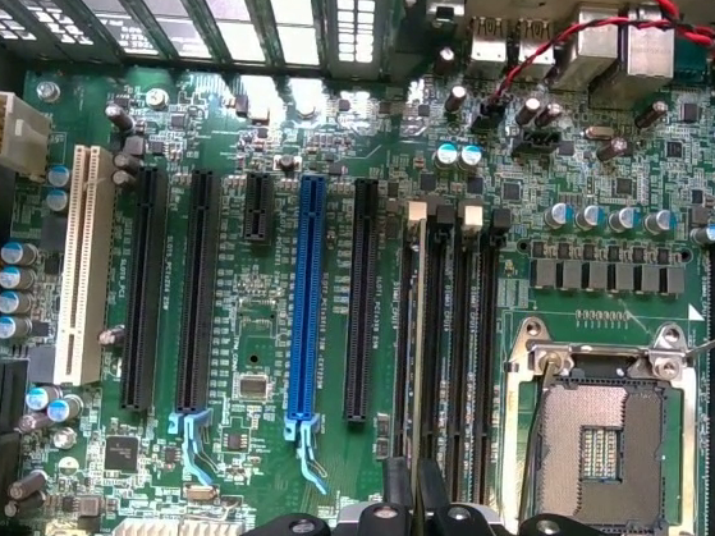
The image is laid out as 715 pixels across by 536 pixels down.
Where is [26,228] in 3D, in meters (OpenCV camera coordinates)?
(-0.127, -0.015, 0.195)

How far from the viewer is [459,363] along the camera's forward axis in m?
0.191

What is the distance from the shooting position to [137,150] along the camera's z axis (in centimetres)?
19.7

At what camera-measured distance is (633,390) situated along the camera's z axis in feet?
0.626

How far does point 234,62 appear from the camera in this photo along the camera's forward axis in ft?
0.647

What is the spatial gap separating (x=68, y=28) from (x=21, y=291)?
9.6 cm

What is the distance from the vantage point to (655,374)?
189 mm

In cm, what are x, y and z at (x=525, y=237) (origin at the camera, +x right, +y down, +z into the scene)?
(6.6, -1.2, 19.8)

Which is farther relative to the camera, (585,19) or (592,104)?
(592,104)

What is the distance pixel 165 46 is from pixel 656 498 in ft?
0.830

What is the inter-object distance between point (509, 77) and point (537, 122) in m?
0.034

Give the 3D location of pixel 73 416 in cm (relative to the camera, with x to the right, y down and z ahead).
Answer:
(-10.5, 5.5, 18.5)

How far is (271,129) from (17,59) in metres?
0.102

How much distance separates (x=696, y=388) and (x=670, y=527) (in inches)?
2.15

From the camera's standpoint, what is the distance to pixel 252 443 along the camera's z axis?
18.9 cm

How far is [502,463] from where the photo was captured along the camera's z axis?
188 mm

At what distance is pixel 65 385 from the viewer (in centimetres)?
18.8

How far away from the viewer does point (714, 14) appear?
178 mm

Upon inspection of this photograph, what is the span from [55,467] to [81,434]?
15 millimetres

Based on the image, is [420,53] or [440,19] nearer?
[440,19]
